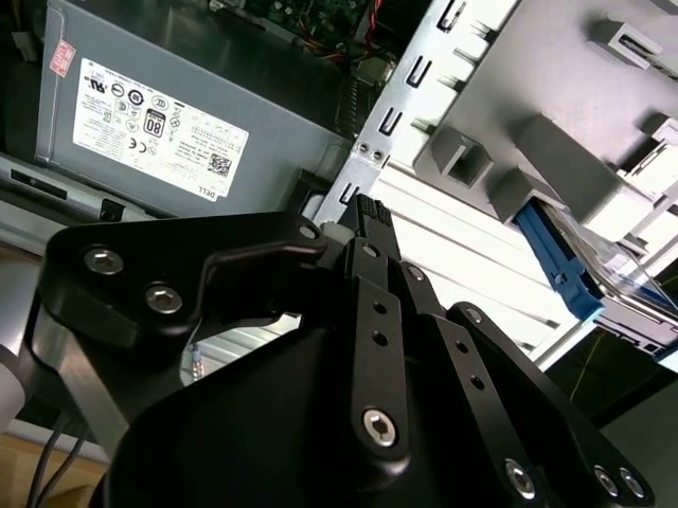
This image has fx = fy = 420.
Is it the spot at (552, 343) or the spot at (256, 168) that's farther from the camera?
the spot at (552, 343)

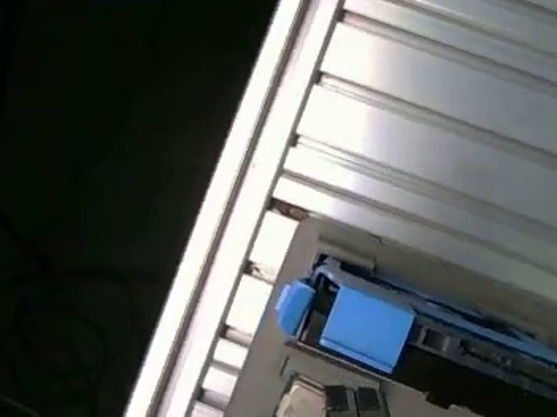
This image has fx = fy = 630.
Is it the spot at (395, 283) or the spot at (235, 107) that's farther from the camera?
the spot at (235, 107)

